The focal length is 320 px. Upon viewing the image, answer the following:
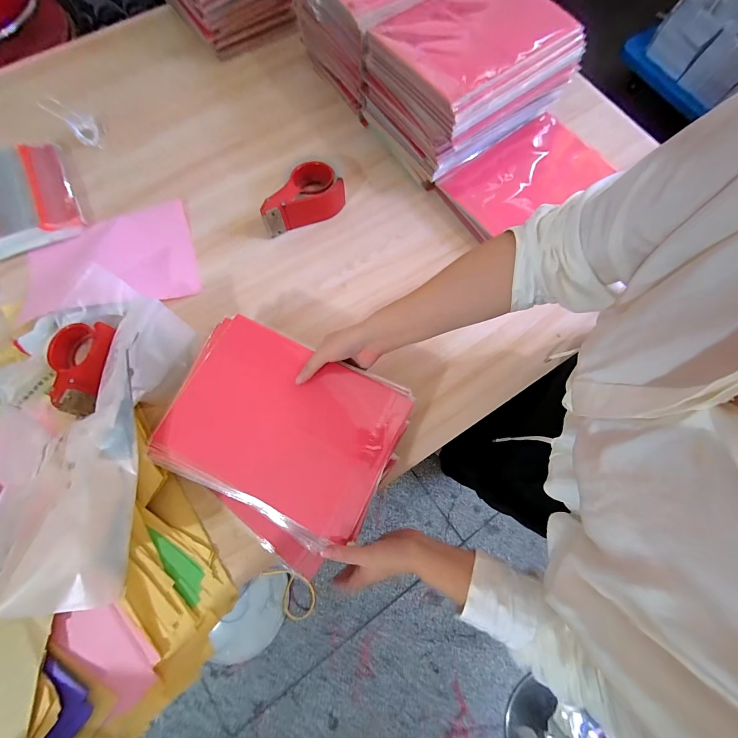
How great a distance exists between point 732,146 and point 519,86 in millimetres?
461

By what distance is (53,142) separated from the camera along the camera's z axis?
67.5cm

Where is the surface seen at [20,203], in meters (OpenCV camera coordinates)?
(-0.677, -0.321, 0.621)

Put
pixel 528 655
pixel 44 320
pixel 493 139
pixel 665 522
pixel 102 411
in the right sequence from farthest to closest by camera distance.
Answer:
pixel 493 139, pixel 44 320, pixel 102 411, pixel 528 655, pixel 665 522

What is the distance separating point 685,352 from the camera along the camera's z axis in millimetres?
210

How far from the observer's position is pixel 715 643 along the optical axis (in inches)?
6.20

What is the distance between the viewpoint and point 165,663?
0.420 metres

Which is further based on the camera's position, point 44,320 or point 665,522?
point 44,320

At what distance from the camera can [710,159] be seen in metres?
0.199

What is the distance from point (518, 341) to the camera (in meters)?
0.547

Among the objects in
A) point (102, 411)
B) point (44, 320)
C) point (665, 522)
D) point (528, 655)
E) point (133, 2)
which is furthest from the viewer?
point (133, 2)

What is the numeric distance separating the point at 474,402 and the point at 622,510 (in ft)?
1.000

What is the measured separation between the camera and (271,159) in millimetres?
685

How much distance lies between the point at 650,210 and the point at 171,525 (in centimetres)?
64.5

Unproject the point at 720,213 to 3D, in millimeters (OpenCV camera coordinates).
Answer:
(212, -94, 193)

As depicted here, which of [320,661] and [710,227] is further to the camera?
[320,661]

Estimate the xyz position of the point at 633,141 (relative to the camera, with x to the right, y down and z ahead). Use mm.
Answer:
(539, -463, 652)

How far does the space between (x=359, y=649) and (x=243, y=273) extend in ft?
4.146

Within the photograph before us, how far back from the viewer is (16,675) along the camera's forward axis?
39.1 cm

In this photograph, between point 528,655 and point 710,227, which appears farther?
point 528,655

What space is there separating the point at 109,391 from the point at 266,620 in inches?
42.45

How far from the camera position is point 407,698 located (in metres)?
1.059

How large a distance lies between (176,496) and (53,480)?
148mm
